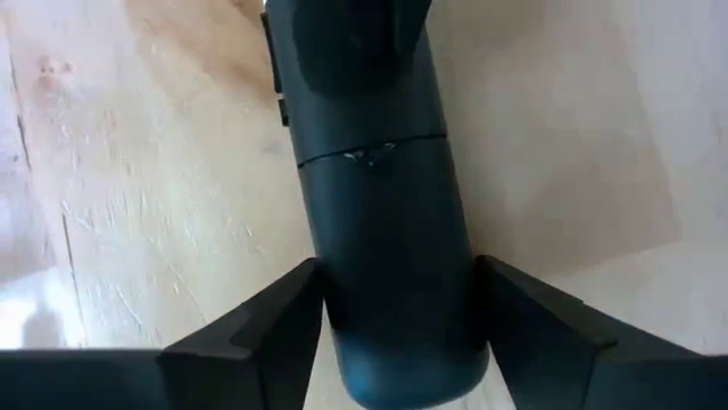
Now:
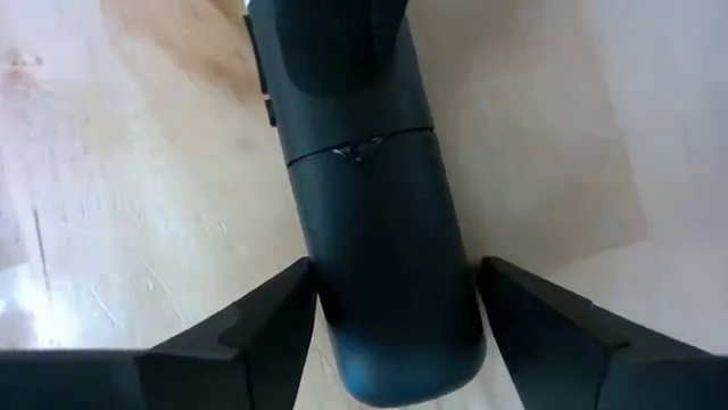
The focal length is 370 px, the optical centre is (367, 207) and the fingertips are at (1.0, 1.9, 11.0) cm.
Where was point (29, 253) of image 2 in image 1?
[57, 257]
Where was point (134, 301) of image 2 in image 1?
[160, 304]
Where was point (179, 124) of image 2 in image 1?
[202, 127]
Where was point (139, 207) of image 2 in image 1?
[164, 211]
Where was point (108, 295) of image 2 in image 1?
[135, 298]
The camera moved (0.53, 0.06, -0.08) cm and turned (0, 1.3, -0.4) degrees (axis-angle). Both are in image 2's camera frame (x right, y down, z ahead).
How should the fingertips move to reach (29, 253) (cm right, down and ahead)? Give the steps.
In image 1: (57, 257)
Lens distortion: small
Corrected for the turn = (57, 257) rotated by (0, -1.3, 0.4) degrees = (42, 256)
Disparity in x = 42 - 29 = 13 px
Pixels from centre = 42 - 367 = -325 px
Depth = (focal length * move right - pixels from centre * move ahead) / disparity = (370 * 0.53 - (-325) * (-0.08)) / 13 = (196.1 - 26) / 13 = 170.1 / 13 = 13.1 cm
Right of the camera ≈ -12.2 cm
Down from the camera ≈ 1.6 cm
From the fingertips = (right, down, depth) - fingertips = (-12.2, 1.6, 13.1) - (1.0, 1.9, 11.0) = (-13.2, -0.3, 2.1) cm
Between the fingers? no
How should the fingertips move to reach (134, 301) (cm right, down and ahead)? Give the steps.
In image 1: (160, 304)
Lens distortion: small
Corrected for the turn = (160, 304) rotated by (0, -1.3, 0.4) degrees = (148, 304)
Disparity in x = 148 - 134 = 14 px
Pixels from centre = 148 - 367 = -219 px
Depth = (focal length * move right - pixels from centre * move ahead) / disparity = (370 * 0.53 - (-219) * (-0.08)) / 14 = (196.1 - 17.52) / 14 = 178.58 / 14 = 12.8 cm
Right of the camera = (x - centre x) * depth / focal length = (134 - 367) * 12.8 / 370 = -8.1 cm
Down from the camera = (y - centre y) * depth / focal length = (301 - 207) * 12.8 / 370 = 3.3 cm
From the fingertips = (right, down, depth) - fingertips = (-8.1, 3.3, 12.8) - (1.0, 1.9, 11.0) = (-9.1, 1.4, 1.8) cm
Between the fingers? no
